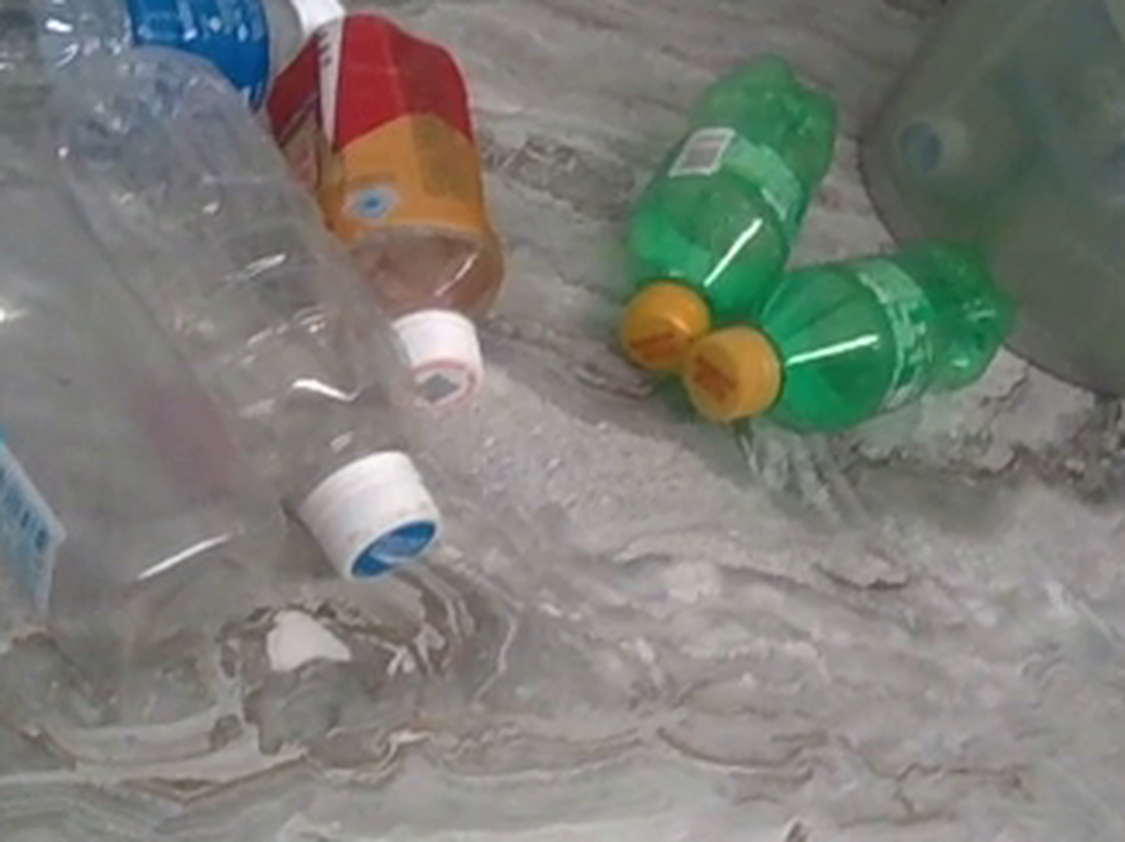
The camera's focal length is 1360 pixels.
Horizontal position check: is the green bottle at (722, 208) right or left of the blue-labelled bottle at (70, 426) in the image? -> right
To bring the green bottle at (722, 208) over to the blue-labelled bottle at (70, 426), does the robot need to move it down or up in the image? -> down
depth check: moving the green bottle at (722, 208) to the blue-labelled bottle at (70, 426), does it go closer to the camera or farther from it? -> closer
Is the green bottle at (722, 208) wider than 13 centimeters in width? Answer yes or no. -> no
